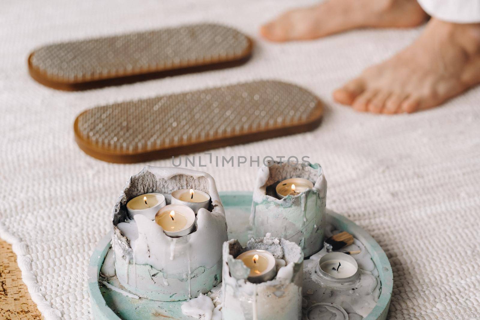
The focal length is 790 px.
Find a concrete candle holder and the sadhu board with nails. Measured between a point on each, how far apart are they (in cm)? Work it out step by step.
Concrete candle holder: pixel (163, 251), depth ≈ 65.9 cm
Sadhu board with nails: pixel (196, 121), depth ≈ 98.2 cm
Gap in the image plane ≈ 12.5 cm
Depth gap = 98.2 − 65.9 = 32.3 cm
Straight-line distance = √(gap in the image plane² + depth gap²) = √(12.5² + 32.3²) = 34.6 cm
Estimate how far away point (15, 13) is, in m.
1.33
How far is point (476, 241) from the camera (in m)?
0.82
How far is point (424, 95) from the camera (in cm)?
104.2
